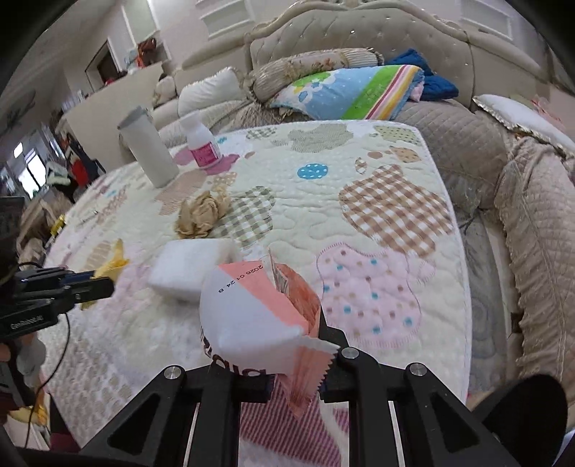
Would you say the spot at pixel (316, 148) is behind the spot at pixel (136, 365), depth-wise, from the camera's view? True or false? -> True
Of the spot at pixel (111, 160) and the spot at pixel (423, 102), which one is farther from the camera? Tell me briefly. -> The spot at pixel (111, 160) is further away.
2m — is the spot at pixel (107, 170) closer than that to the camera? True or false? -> True
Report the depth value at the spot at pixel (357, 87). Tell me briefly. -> Looks like 0.643m.
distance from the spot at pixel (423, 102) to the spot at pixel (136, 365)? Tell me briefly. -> They're about 1.162m apart.
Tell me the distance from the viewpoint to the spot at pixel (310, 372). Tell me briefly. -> The depth is 0.065m.
